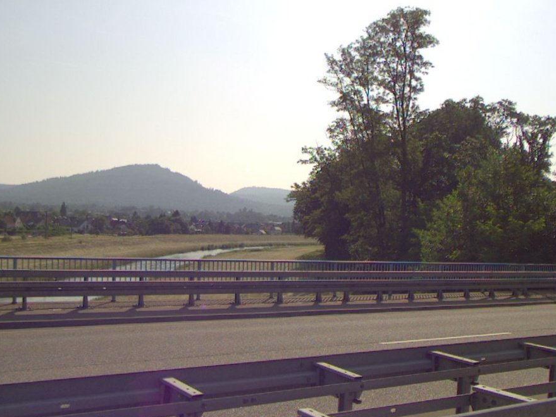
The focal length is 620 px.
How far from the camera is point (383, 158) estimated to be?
66.3m

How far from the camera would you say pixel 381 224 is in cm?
6251

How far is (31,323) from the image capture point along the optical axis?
11617mm

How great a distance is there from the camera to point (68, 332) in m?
10.8

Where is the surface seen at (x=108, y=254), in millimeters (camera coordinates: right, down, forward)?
(-4072, 1054, 14580)

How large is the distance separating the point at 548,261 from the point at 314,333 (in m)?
16.8

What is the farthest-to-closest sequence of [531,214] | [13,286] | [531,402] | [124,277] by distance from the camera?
[531,214] → [124,277] → [13,286] → [531,402]

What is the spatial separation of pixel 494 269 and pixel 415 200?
1478 inches

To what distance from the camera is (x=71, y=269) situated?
1317 centimetres

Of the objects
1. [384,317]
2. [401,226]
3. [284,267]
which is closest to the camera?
[384,317]

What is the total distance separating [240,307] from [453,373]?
395 inches

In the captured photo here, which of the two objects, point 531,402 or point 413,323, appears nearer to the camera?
point 531,402

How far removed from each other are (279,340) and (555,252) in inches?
825

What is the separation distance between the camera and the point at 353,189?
66358 millimetres

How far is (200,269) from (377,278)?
5.79 m

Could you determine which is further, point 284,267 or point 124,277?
point 284,267

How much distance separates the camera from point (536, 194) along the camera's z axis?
29.7 meters

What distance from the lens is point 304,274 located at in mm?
18181

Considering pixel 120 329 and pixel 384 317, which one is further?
pixel 384 317

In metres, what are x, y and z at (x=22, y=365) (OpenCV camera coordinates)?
(-3.33, 1.96, 7.74)

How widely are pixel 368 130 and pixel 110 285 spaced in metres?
55.1

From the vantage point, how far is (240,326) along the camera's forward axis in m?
12.5

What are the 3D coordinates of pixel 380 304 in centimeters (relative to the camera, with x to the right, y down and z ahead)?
(281, 258, 1749)
